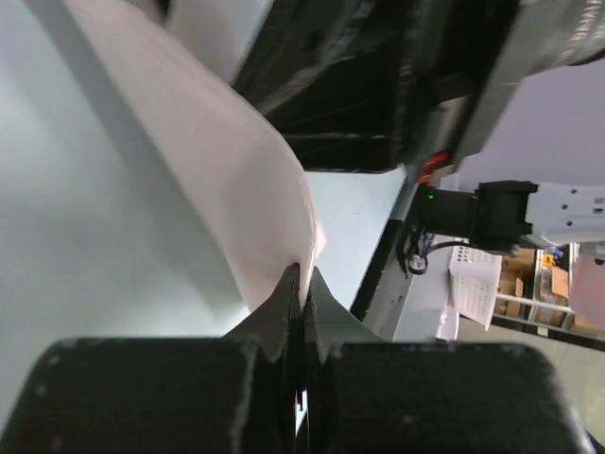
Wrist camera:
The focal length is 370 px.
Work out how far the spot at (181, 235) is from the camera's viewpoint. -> Roughly 15.4 centimetres.
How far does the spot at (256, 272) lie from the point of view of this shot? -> Roughly 16.0 centimetres.
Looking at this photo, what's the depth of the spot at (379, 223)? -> Roughly 38.4 centimetres.
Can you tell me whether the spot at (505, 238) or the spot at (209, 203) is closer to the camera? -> The spot at (209, 203).
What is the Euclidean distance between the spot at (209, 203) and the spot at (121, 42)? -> Roughly 6.5 centimetres.
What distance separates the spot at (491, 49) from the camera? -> Roughly 9.1 centimetres.
